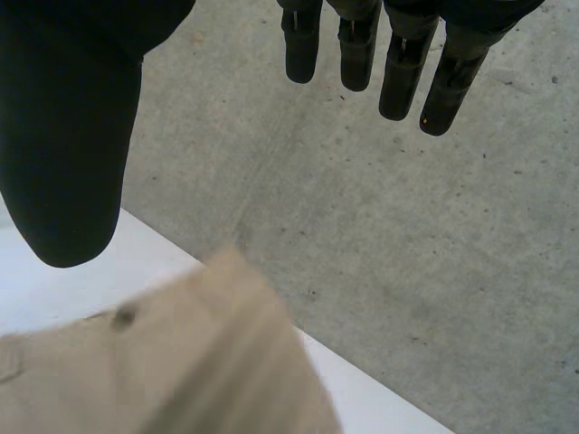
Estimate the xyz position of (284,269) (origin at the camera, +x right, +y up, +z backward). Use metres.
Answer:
(-0.004, -0.111, -0.708)

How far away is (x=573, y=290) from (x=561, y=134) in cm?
25.2

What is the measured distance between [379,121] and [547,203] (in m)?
0.305

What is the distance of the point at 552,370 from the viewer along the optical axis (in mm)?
585

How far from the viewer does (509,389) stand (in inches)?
23.81

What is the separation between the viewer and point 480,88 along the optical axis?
1.938 feet

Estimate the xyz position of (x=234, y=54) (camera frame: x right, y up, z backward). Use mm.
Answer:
(-103, 320, -712)

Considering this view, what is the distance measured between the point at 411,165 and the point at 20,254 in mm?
645

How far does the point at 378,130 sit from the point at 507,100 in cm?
21.0

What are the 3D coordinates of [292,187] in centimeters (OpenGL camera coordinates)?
(1.2, 5.1, -69.4)

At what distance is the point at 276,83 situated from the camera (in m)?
0.691

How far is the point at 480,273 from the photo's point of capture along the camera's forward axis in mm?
607

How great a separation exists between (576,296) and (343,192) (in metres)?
0.413

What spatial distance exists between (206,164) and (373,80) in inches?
14.37

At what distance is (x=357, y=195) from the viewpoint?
2.163ft

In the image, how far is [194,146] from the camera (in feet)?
2.457

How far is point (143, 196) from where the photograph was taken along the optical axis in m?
0.792

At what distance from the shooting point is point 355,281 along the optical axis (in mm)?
670
